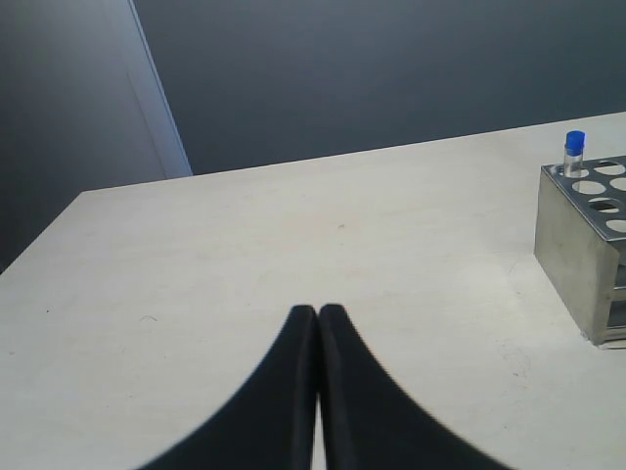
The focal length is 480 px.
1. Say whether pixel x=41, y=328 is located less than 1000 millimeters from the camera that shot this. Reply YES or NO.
YES
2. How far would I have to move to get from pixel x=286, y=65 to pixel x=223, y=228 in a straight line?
Approximately 489 millimeters
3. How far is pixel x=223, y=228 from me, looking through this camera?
Approximately 588 millimeters
